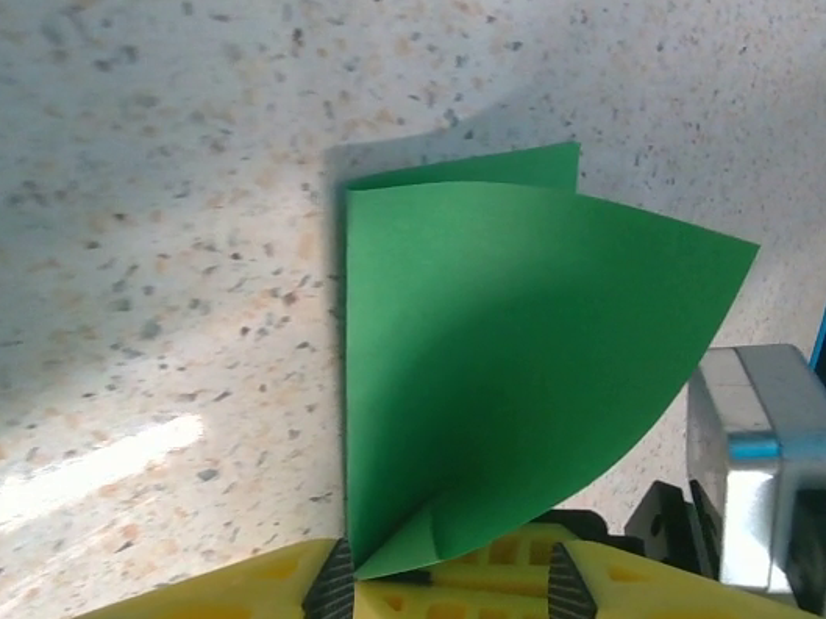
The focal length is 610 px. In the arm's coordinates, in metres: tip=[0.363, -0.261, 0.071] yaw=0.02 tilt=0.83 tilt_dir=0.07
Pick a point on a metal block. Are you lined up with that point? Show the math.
Metal block: at (762, 441)
Where the gripper would land, going straight down: (245, 426)
Gap right in the picture ~ 0.056 m
Gap up in the picture ~ 0.008 m (as if seen from straight overhead; perspective puts the point's pixel below the landing spot)
Picture right, in the arm's axes = (cos(yaw), sin(yaw)) = (cos(0.02), sin(0.02)) = (1.000, 0.020)
Picture up, in the arm's axes = (-sin(yaw), cos(yaw)) = (-0.020, 1.000)
Move = gap right * picture right + gap up * picture up = 0.056 * (1.000, 0.020) + 0.008 * (-0.020, 1.000) = (0.056, 0.009) m
Target = tip + move = (0.363, -0.261) + (0.056, 0.009) = (0.419, -0.252) m
Distance to move = sqrt(0.056**2 + 0.009**2) = 0.057 m
Lined up (within 0.02 m)? 0.057 >= 0.02, so no
